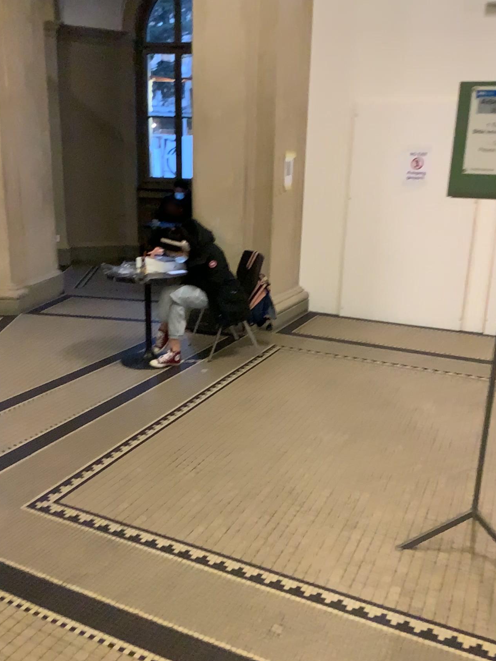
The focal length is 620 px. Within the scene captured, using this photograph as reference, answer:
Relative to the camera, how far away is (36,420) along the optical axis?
12.0 ft

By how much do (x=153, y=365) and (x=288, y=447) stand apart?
4.86ft

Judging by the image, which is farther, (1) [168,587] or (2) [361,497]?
(2) [361,497]

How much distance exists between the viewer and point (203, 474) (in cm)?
312

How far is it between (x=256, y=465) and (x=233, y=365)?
1.52m

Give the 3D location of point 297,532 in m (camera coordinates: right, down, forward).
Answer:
(0.21, 0.86, 2.65)

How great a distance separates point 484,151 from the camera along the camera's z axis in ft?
7.31

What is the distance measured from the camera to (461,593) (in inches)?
89.7

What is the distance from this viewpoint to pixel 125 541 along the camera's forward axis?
2.55 meters

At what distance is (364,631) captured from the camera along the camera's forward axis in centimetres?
209

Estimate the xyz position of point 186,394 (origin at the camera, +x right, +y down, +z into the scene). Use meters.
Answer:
(-0.41, 0.43, 4.12)

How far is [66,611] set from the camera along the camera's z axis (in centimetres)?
215

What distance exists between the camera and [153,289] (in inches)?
183

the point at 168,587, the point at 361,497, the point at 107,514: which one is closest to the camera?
the point at 168,587

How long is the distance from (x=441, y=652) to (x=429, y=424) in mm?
1894

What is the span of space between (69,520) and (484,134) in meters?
2.27

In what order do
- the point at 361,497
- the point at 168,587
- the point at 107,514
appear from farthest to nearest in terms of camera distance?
the point at 361,497 > the point at 107,514 > the point at 168,587

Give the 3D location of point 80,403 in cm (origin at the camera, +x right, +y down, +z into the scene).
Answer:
(-106, 46, 394)

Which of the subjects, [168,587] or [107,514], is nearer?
[168,587]

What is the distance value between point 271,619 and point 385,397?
7.47 feet

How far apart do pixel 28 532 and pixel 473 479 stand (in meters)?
1.92

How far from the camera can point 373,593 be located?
2.27m
